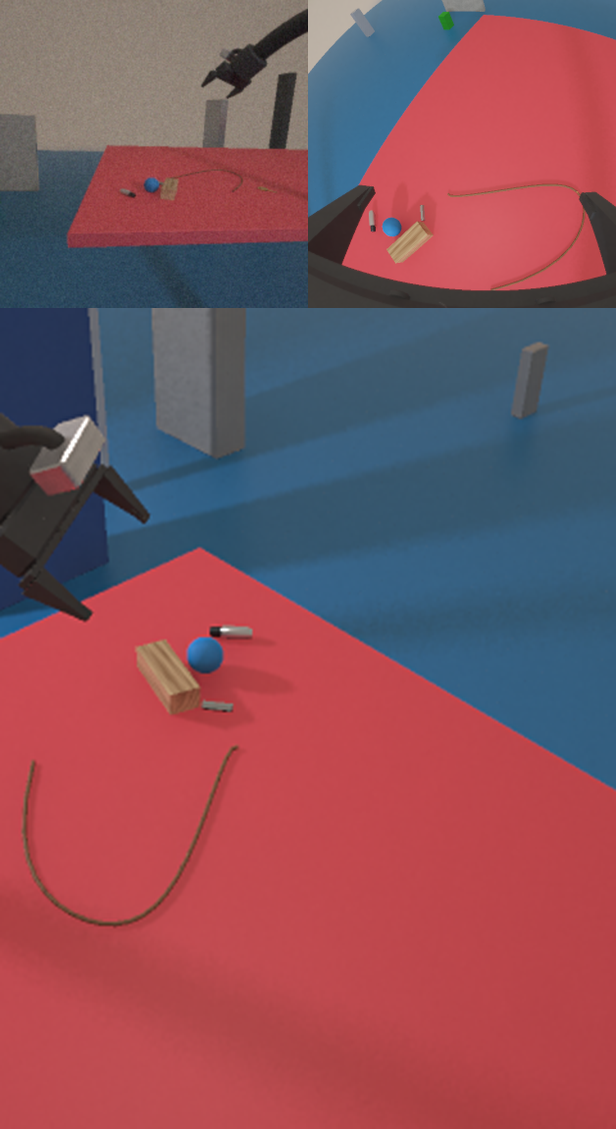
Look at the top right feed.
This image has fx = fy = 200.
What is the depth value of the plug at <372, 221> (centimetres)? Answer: 39.1 centimetres
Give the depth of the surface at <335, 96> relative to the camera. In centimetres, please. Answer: 213.4 centimetres
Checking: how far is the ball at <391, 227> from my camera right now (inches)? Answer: 13.7 inches
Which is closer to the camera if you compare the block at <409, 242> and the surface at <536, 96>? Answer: The block at <409, 242>
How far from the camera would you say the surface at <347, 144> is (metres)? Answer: 1.673 metres
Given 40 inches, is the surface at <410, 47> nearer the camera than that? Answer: No
